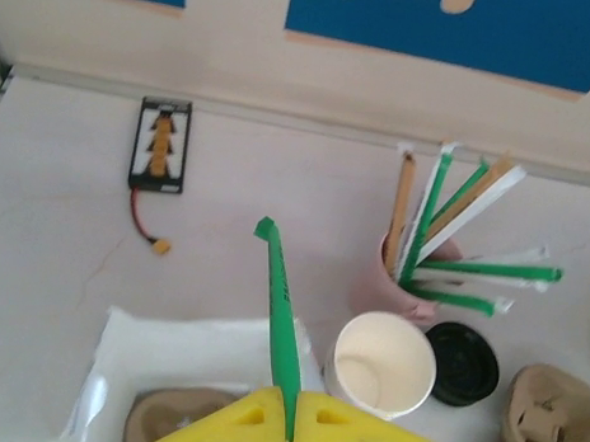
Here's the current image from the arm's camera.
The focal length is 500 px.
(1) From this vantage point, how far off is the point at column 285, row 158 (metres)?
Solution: 0.691m
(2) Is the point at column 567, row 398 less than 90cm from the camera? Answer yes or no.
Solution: yes
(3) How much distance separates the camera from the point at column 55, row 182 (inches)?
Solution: 23.8in
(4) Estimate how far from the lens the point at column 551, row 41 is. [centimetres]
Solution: 61.7cm
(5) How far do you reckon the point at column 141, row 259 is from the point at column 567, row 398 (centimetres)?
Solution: 49.7cm
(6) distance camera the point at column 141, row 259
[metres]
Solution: 0.575m
